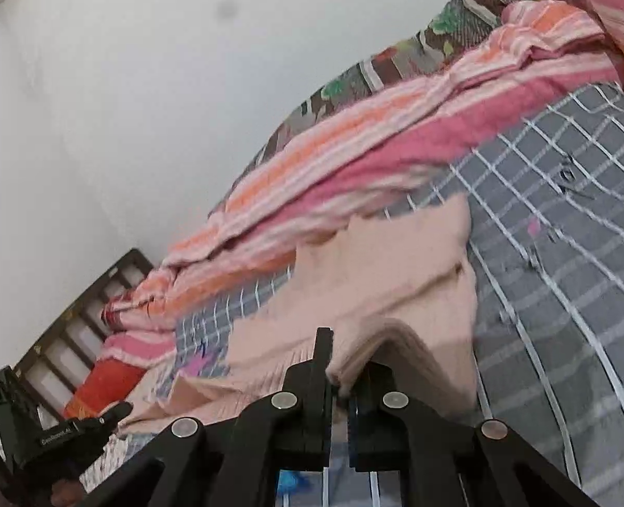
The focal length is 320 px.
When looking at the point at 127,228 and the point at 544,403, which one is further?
the point at 127,228

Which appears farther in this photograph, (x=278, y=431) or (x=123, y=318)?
(x=123, y=318)

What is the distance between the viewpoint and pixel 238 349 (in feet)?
1.518

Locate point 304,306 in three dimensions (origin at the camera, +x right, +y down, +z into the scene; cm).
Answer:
(-1.1, 7.6, 45.9)

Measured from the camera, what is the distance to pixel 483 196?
367 millimetres

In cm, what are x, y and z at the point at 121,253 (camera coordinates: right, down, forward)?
(-89.3, -0.3, 130.8)

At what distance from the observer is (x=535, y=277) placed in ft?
0.710

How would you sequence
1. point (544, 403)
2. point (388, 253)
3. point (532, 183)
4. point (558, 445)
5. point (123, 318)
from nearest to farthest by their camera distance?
point (558, 445) → point (544, 403) → point (532, 183) → point (388, 253) → point (123, 318)

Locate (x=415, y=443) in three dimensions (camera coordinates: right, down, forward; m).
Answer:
(0.023, 0.043, 0.060)

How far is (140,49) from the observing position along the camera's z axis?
2.699 ft

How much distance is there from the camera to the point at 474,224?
0.353 meters

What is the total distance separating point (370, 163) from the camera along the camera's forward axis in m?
0.485

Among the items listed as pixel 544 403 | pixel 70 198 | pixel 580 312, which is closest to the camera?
pixel 544 403

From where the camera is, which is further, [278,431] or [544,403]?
[544,403]

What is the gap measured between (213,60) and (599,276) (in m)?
0.958

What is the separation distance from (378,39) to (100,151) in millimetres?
1175

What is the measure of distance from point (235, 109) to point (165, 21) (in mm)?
433

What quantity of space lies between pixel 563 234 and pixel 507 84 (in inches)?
10.51

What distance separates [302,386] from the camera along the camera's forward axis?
86 mm

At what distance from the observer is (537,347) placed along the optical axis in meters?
0.165

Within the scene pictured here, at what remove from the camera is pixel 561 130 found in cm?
28.6

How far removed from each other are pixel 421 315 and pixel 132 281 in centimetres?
136.8

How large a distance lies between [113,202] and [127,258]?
0.263 meters
